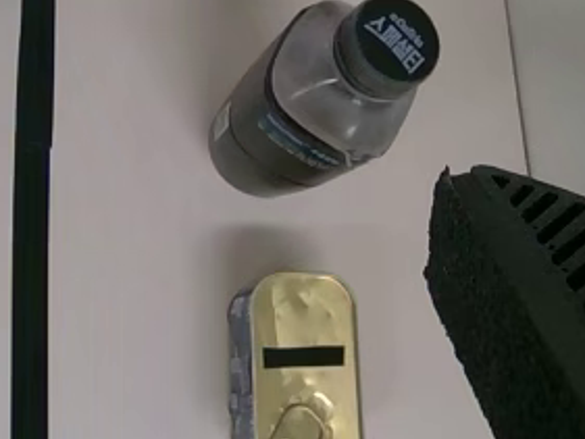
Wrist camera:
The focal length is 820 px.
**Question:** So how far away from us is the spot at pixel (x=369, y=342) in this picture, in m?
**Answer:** I'd estimate 0.48 metres.

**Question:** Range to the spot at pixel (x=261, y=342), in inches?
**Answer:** Roughly 16 inches from the viewpoint.

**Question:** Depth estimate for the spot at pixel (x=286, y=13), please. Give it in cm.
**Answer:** Around 50 centimetres.

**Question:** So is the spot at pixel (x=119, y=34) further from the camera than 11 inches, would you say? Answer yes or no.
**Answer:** yes

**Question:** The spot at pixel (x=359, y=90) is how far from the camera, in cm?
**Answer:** Approximately 33 centimetres.

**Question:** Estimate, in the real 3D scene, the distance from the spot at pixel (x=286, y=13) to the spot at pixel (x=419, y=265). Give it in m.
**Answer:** I get 0.17 metres.

